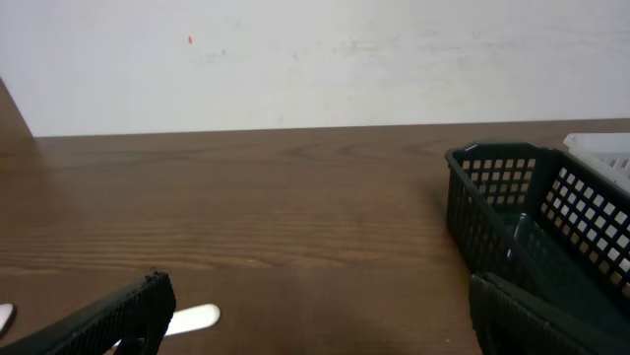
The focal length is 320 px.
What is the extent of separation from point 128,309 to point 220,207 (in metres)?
0.346

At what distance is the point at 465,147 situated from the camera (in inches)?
13.50

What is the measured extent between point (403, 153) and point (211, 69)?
36.3 centimetres

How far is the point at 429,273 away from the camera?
1.019ft

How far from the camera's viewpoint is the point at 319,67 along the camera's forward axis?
1.846 feet

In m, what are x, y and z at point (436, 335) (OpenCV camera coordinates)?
(0.097, 0.127, 0.256)

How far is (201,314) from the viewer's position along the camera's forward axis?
27.5 cm

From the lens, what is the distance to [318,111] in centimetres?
60.6

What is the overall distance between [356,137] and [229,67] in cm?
25.6

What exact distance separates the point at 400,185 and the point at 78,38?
58.1cm

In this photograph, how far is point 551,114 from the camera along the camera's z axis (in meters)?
0.614

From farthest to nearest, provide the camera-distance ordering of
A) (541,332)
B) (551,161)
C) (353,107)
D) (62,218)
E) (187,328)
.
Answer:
(353,107) > (62,218) > (551,161) > (187,328) > (541,332)

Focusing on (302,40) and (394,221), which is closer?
(394,221)

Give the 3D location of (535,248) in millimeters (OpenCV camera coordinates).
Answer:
(228, 73, 329)

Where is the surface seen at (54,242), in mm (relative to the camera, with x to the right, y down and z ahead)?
(-301, 73, 363)

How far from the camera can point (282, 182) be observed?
45.6 centimetres

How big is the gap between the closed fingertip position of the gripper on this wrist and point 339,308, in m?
0.202

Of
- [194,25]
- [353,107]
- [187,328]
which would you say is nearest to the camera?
[187,328]

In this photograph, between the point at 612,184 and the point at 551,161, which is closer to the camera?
the point at 612,184

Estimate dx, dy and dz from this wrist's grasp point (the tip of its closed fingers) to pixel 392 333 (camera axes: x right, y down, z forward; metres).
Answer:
(0.062, 0.093, 0.164)

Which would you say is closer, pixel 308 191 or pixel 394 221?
pixel 394 221

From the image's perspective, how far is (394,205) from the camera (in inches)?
15.96

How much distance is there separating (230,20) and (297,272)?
42.5 centimetres

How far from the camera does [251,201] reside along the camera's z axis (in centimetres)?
42.0

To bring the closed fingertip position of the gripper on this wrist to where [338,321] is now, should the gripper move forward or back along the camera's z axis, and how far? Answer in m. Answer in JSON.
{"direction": "forward", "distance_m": 0.174}

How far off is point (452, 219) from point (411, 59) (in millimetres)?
326

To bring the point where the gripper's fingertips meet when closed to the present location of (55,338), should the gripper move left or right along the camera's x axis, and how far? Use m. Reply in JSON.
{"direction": "left", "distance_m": 0.046}
